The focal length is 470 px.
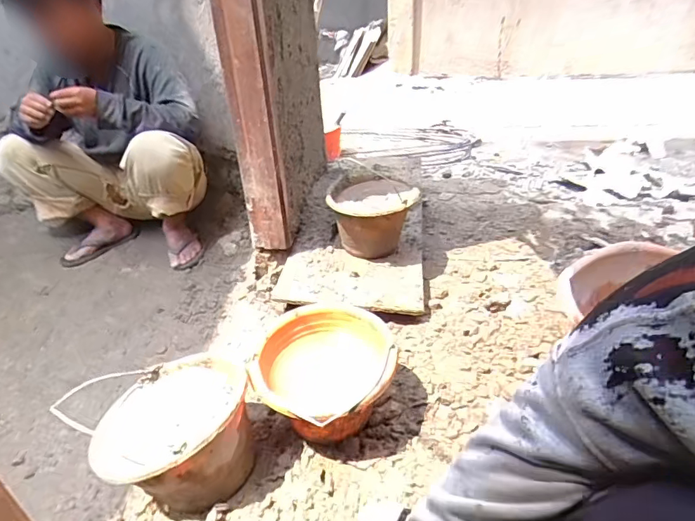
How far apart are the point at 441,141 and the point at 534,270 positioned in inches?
53.73

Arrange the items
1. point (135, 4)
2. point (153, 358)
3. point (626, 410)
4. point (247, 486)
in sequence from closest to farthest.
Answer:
point (626, 410) → point (247, 486) → point (153, 358) → point (135, 4)

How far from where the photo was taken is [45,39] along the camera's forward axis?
3.968 feet

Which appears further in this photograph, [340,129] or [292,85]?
[340,129]

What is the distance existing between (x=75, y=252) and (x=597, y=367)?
1591mm

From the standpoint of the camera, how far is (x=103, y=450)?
2.295ft

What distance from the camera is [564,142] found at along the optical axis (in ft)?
7.393

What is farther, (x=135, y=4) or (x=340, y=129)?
(x=340, y=129)

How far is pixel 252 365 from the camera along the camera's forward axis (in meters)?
0.780

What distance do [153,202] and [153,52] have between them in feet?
1.381

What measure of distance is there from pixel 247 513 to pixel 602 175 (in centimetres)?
178.2

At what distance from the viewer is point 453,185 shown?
1.955m

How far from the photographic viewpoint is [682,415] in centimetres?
19.0

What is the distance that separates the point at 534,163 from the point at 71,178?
1.788m

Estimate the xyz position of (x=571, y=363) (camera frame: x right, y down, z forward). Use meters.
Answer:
(0.117, 0.054, 0.245)

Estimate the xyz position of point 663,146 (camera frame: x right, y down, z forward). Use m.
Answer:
(1.421, -0.514, 2.110)

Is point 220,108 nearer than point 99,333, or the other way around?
point 99,333

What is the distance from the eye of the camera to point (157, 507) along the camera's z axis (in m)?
0.762

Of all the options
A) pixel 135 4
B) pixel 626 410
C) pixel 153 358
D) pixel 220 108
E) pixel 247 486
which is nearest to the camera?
pixel 626 410

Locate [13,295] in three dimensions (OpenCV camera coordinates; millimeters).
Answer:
(-964, 100, 1356)

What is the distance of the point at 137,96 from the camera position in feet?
4.375

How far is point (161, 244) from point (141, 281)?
0.205 meters

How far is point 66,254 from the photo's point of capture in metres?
1.493
